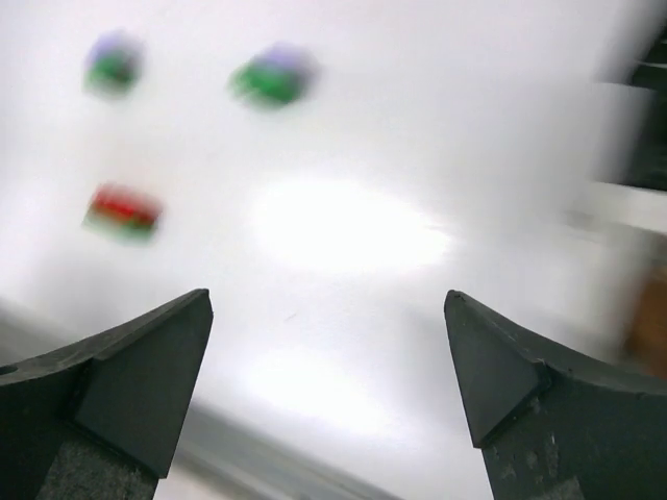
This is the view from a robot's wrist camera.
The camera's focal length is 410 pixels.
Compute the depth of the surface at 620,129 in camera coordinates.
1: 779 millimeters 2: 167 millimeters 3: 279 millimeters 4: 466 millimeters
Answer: 3
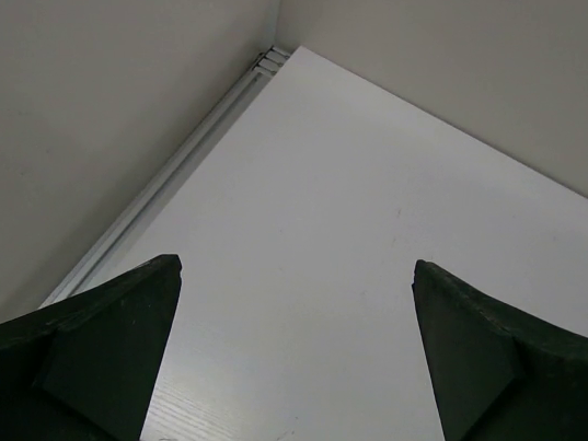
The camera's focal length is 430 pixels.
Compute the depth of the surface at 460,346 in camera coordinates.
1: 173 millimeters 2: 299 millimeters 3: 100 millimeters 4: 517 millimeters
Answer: 3
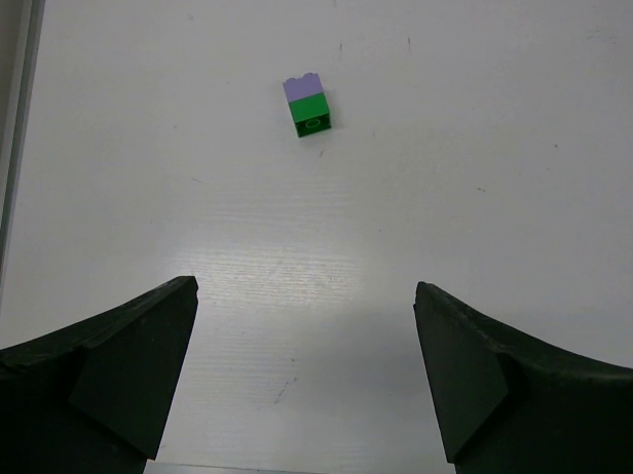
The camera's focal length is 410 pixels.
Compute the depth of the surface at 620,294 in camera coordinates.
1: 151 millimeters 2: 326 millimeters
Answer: 2
